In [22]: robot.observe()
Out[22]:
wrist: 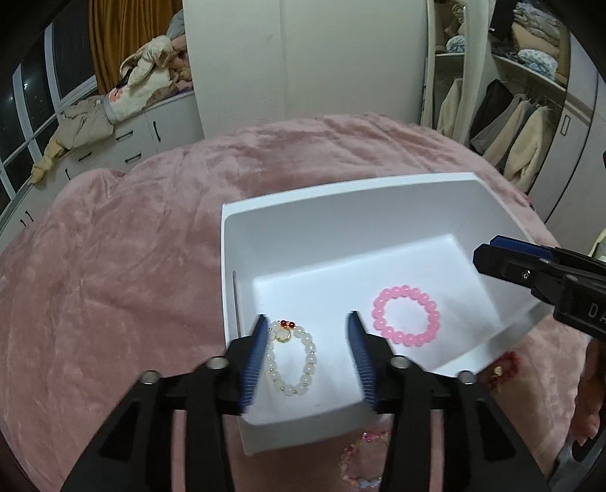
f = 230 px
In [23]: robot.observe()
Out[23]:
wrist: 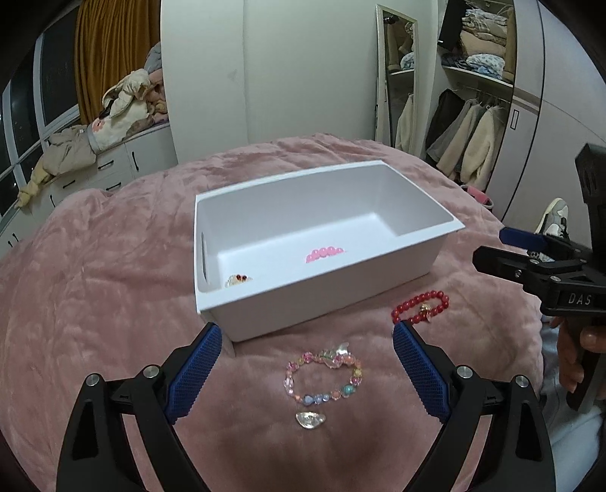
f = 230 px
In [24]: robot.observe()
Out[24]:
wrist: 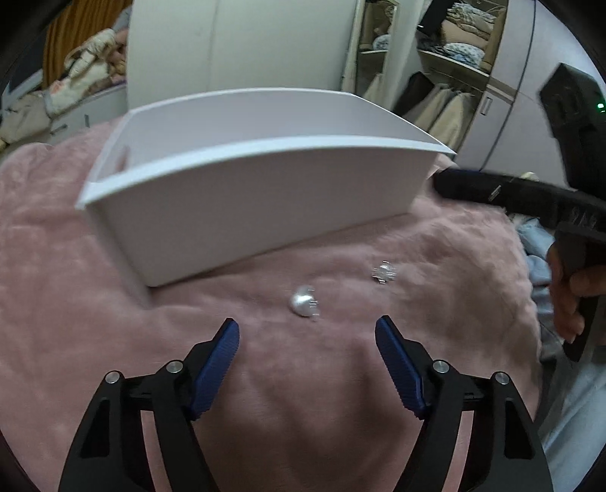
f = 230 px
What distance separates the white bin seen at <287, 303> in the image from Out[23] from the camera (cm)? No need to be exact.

21

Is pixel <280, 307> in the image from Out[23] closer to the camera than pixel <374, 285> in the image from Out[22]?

yes

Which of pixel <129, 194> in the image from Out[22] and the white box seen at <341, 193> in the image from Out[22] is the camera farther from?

pixel <129, 194> in the image from Out[22]

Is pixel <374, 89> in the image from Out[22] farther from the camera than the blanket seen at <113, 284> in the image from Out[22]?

yes

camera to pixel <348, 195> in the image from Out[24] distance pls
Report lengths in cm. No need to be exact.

17

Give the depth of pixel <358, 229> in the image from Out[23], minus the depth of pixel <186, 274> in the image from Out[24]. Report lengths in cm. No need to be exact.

22

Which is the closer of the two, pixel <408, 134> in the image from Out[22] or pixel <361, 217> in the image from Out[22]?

pixel <361, 217> in the image from Out[22]

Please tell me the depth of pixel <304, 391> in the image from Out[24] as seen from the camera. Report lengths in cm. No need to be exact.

12

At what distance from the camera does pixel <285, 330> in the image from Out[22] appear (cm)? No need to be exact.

22

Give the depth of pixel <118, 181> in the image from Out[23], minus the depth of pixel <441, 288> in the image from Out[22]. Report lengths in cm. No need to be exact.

85

